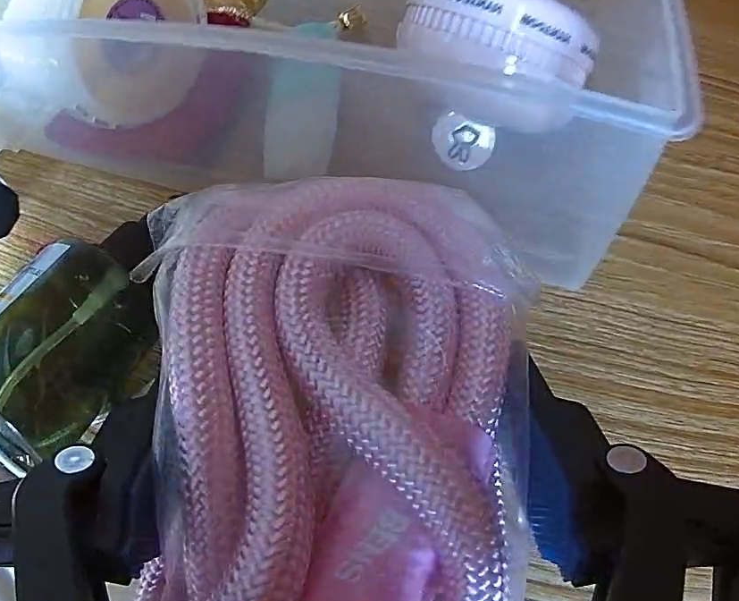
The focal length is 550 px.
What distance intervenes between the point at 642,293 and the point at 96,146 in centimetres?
18.9

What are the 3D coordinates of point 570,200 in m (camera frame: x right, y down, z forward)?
(0.046, -0.022, 0.119)

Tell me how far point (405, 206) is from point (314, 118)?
0.096ft

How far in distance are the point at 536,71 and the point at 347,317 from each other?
0.275ft

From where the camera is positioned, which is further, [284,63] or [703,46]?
[703,46]

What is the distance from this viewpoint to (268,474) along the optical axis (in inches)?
3.33

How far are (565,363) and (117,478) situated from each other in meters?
0.115

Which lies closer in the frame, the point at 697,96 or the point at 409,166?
the point at 697,96

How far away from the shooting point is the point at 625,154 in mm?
100

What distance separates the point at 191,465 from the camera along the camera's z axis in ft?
0.275

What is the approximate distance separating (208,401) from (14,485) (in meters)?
0.037

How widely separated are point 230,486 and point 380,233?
2.46 inches

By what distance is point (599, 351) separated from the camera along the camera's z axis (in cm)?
14.6

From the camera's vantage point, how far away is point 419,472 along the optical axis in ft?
0.287

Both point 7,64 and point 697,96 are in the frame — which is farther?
point 7,64

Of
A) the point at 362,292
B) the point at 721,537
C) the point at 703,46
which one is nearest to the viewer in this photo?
the point at 721,537

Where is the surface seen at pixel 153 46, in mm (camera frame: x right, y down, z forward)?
(-51, -59, 113)

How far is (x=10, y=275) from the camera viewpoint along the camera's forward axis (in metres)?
0.173

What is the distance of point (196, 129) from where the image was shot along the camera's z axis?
0.143 metres

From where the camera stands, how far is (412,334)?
107mm

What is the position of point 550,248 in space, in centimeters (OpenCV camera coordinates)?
(4.8, -1.3, 14.0)

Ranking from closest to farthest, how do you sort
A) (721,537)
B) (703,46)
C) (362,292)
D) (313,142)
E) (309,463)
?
(721,537) → (309,463) → (362,292) → (313,142) → (703,46)

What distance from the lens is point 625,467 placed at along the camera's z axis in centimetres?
7.8
